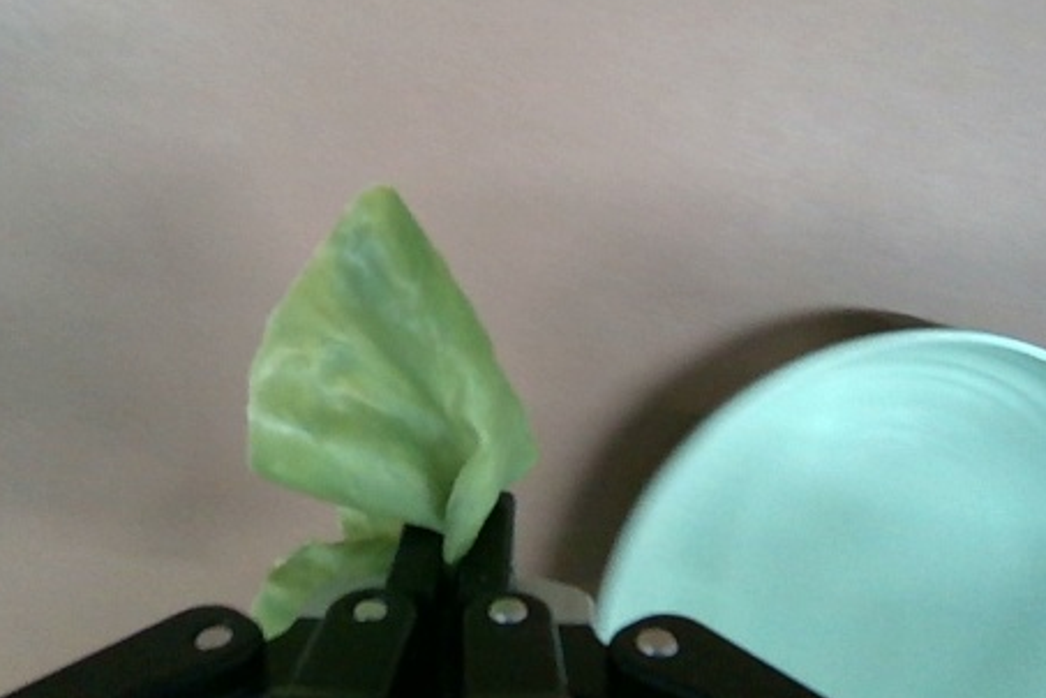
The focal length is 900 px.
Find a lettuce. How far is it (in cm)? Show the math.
Pixel: (375, 384)
Edges: (248, 443), (489, 345)
Apparent size = √((489 − 248)² + (443 − 345)²) = 260 px
Real size ≈ 4.0 cm
Distance = focal length × real size ÷ apparent size = 900 × 4.0 ÷ 260 = 13.8 cm
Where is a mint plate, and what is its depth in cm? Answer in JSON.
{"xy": [927, 546], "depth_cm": 28.3}
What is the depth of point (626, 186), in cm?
26.5
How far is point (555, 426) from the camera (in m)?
0.272
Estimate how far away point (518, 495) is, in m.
0.273
